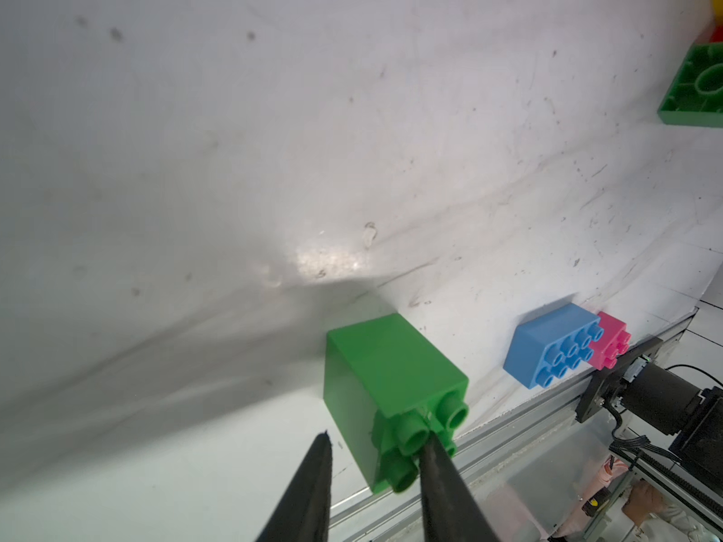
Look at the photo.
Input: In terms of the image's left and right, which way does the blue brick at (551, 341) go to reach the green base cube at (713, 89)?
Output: right
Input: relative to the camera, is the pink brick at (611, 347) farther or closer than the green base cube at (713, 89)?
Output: farther
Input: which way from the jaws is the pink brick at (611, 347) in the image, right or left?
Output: right
